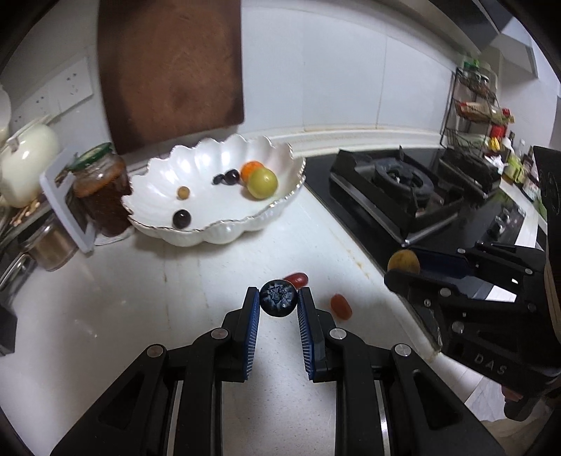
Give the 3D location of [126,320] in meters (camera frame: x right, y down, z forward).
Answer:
(-0.182, 0.099, 0.199)

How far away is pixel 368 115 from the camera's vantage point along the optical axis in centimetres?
50.6

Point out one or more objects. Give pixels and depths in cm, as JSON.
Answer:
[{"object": "green-yellow fruit", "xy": [262, 182], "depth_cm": 31.3}, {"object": "wooden board", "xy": [172, 67], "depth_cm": 25.1}, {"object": "white scalloped bowl", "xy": [210, 232], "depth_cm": 21.6}, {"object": "dark blueberry", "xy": [279, 302], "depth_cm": 11.4}, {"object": "black gas stove", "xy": [403, 182], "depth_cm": 32.6}]

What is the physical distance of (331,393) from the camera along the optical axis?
0.155 meters

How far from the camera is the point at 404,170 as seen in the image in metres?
0.334

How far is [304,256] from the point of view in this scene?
0.270 metres

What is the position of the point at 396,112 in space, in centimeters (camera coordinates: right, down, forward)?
(37.9, -40.1, 52.4)

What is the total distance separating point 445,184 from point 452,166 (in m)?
0.314

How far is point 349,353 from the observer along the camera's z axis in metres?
0.066

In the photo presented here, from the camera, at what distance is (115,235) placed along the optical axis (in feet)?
0.966

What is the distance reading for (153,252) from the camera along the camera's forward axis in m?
0.274

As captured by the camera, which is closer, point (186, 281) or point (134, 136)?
point (186, 281)

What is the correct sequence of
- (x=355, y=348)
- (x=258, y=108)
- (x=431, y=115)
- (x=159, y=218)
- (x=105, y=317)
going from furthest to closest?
1. (x=431, y=115)
2. (x=258, y=108)
3. (x=159, y=218)
4. (x=105, y=317)
5. (x=355, y=348)

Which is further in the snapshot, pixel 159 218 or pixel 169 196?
pixel 169 196

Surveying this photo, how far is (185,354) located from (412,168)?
45.6 centimetres

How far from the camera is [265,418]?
0.140 meters

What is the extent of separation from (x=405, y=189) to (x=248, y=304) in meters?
0.312

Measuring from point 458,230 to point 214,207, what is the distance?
1.439 feet
